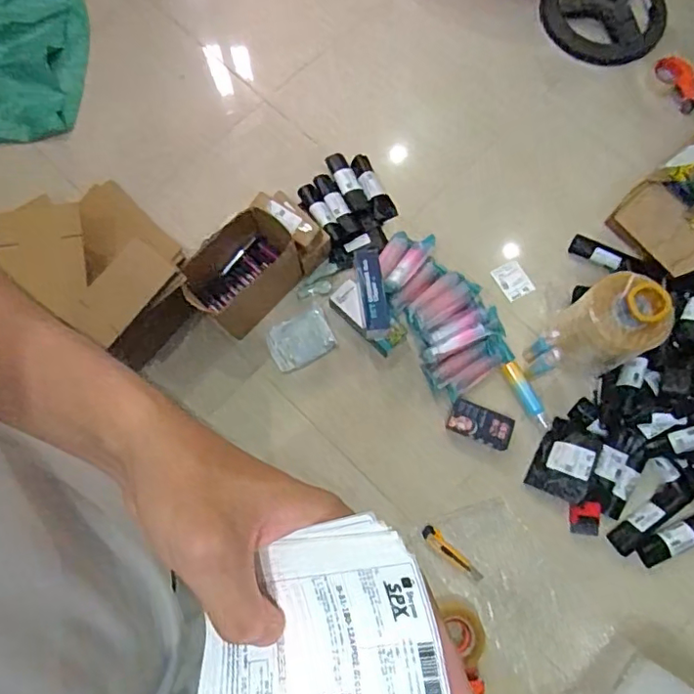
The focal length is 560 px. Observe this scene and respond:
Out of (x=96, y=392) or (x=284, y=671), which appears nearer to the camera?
(x=284, y=671)

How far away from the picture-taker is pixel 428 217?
1.669 m

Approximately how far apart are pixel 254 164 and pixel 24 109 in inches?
27.94

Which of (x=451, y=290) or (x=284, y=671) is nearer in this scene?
(x=284, y=671)

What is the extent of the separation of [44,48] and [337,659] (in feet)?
6.820

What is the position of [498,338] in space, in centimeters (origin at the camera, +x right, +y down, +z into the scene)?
(39.7, -2.2, 146.1)

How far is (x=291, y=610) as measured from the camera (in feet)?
0.827

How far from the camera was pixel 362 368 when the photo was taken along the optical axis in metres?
1.510

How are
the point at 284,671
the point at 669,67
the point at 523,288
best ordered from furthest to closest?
the point at 669,67
the point at 523,288
the point at 284,671

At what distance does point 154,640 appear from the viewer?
391mm

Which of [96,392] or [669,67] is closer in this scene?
[96,392]

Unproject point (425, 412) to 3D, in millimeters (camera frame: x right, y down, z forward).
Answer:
(209, 175, 1475)

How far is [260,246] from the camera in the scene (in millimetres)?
1451

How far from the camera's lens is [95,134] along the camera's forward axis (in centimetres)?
168.9

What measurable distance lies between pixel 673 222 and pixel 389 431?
2.936 feet

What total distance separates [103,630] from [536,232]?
62.72 inches

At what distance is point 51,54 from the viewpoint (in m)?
1.729

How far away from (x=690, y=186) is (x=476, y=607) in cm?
116.5

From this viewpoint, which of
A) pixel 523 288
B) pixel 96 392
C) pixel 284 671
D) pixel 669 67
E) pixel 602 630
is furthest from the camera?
pixel 669 67

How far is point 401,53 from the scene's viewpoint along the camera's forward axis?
183.6 centimetres

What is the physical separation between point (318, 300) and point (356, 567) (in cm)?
132.0

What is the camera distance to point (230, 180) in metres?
1.701

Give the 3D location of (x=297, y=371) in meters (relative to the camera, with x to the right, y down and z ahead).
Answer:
(-0.135, 0.068, 1.519)
